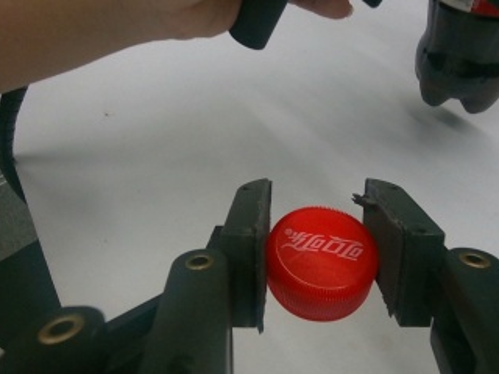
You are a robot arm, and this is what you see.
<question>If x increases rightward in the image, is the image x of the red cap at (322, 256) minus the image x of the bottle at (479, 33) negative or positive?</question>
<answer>negative</answer>
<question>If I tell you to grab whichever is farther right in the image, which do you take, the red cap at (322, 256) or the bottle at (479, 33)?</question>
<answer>the bottle</answer>
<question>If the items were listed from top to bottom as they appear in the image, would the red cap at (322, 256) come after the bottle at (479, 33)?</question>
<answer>yes</answer>
